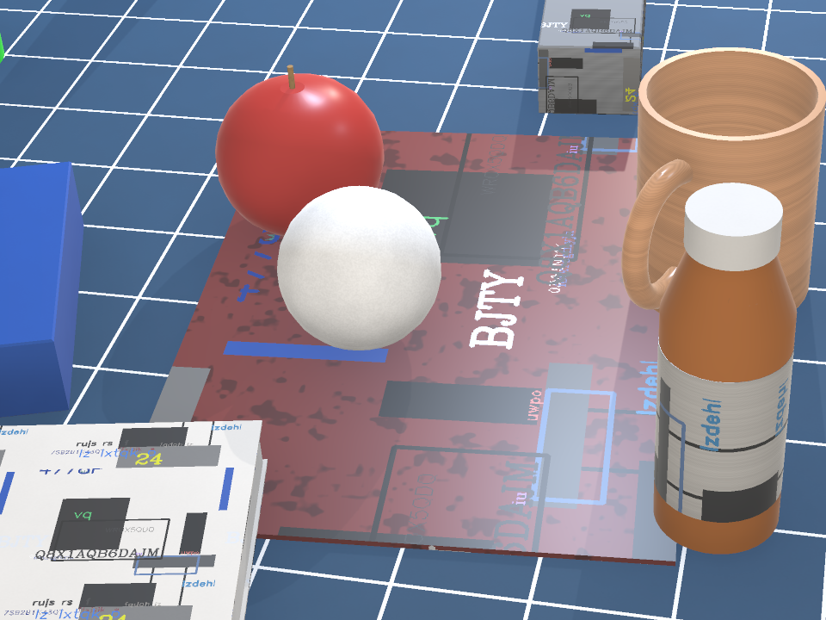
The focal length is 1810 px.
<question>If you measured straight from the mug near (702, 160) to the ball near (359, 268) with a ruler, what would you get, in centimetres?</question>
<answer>Around 13.5 centimeters, point to point.</answer>
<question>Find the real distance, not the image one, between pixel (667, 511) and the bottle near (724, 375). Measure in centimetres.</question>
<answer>About 7.0 centimeters apart.</answer>
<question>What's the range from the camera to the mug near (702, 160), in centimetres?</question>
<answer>Somewhere near 67.5 centimeters.</answer>
